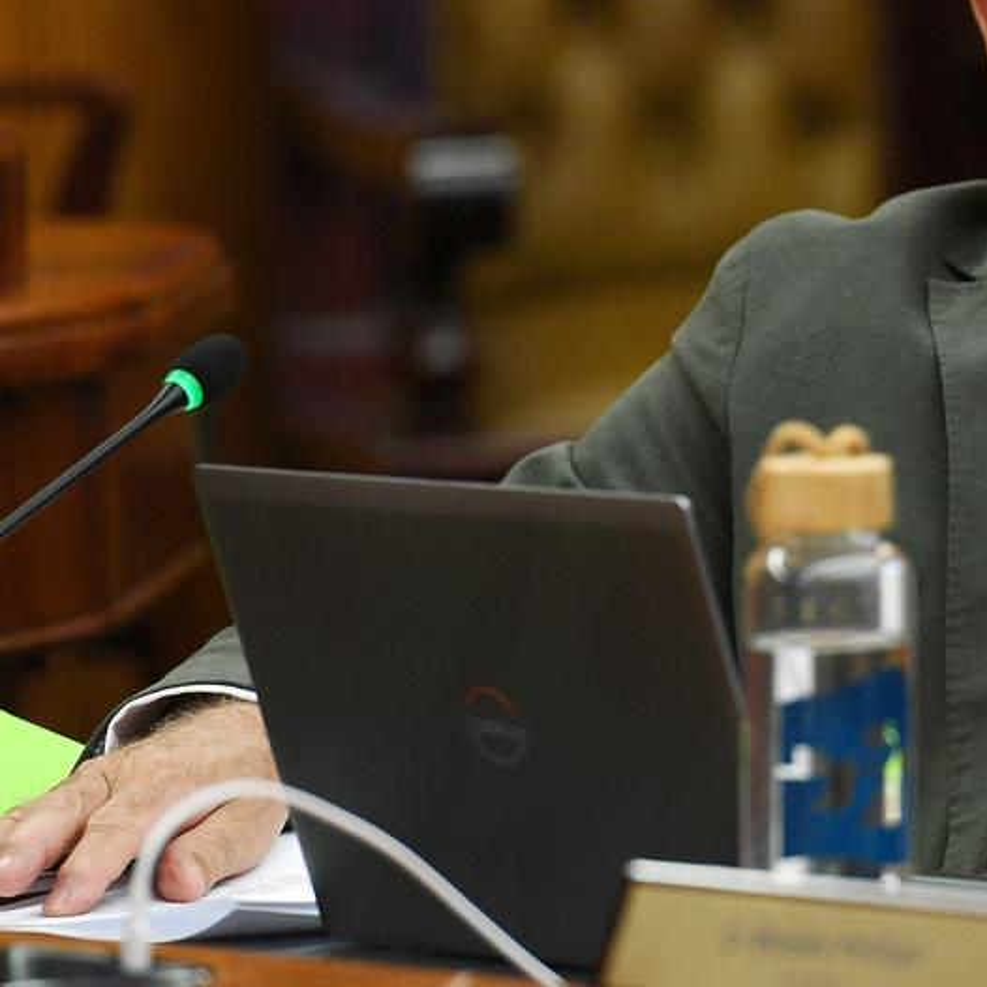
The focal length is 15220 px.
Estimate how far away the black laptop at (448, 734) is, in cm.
593.4
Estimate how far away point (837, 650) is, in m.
5.881
